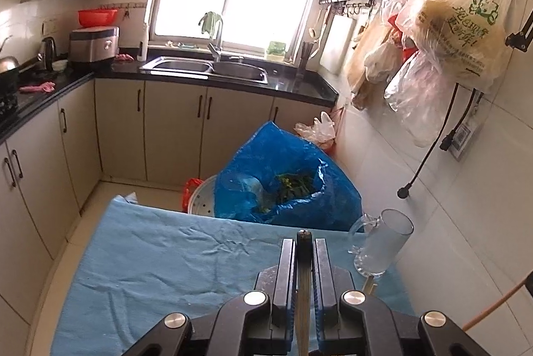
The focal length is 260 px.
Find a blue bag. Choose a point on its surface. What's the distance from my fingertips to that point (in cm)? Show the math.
Where the fingertips would meet: at (303, 247), depth ≈ 13.1 cm
Blue bag: at (272, 153), depth ≈ 80.4 cm
Ahead = object depth − fingertip depth = 80.4 − 13.1 = 67.3 cm
Right of the fingertips ≈ -9.8 cm
Down from the fingertips ≈ -11.6 cm
Total distance = √(ahead² + right² + down²) = √(67.3² + (-9.8)² + (-11.6)²) = 69.0 cm
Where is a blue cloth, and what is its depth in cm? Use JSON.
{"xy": [148, 263], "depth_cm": 41.4}
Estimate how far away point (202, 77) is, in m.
1.227
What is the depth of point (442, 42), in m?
0.418
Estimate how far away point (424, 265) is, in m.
0.635
